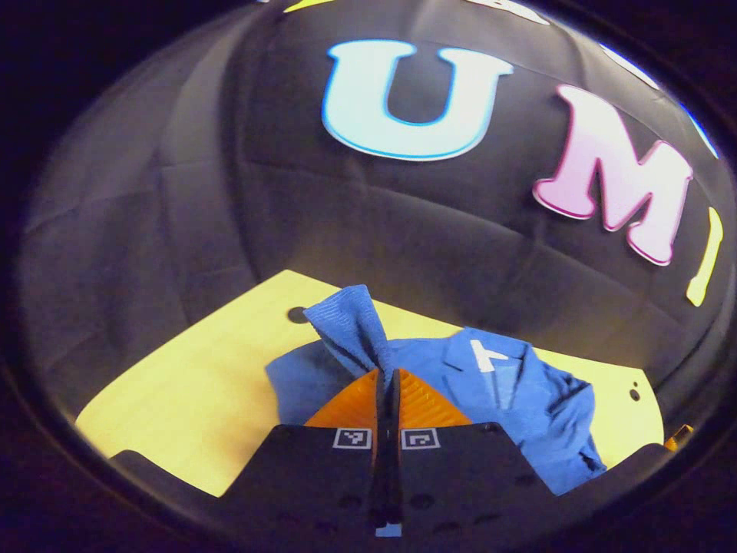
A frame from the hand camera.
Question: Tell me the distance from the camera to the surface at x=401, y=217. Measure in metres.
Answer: 0.410 meters.

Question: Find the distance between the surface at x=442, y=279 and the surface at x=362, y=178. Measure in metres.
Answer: 0.255 meters.

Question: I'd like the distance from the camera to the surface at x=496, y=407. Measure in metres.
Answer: 0.269 meters.

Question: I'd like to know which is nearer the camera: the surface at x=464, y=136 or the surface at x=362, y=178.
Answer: The surface at x=464, y=136.

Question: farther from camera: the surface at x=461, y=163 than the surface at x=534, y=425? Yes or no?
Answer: Yes.

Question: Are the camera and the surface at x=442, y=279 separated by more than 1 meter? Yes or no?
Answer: No.

